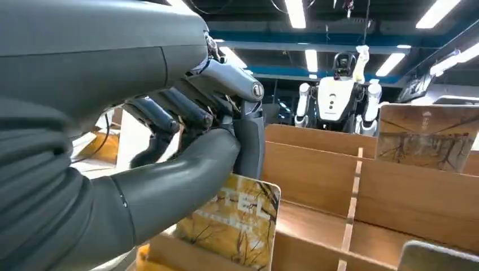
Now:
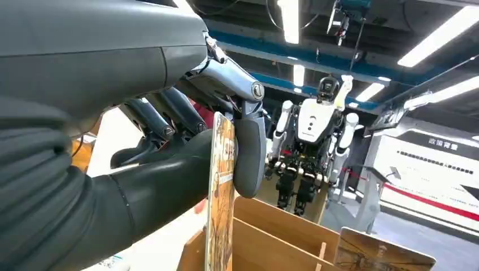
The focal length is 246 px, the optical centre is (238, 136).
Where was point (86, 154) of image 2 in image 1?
[114, 144]
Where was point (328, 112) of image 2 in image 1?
[348, 87]
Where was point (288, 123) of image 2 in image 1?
[308, 105]
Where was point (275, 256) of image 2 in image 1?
[310, 166]
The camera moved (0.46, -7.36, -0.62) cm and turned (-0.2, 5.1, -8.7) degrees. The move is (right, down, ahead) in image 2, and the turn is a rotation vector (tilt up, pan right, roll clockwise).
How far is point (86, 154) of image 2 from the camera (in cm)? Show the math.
Same point in image 1: (114, 144)
Lens distortion: small
Without the rotation = (114, 144) rotated by (0.2, -5.1, 8.7) degrees = (86, 122)
Disparity in y = 122 - 154 = -32 px
Pixels from centre = 122 - 136 = -14 px
Depth = (focal length · move down - pixels from centre · move ahead) / disparity = (246 · (-7.36) - (-14) · (-0.62)) / (-32) = (-1810.56 - 8.68) / (-32) = -1819.24 / (-32) = 56.9 cm
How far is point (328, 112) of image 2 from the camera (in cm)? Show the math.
Same point in image 1: (348, 87)
Lens distortion: small
Without the rotation = (348, 87) rotated by (0.2, -5.1, 8.7) degrees = (329, 103)
Disparity in y = 103 - 112 = -9 px, too small to triangulate
Depth ≈ 202.2 cm
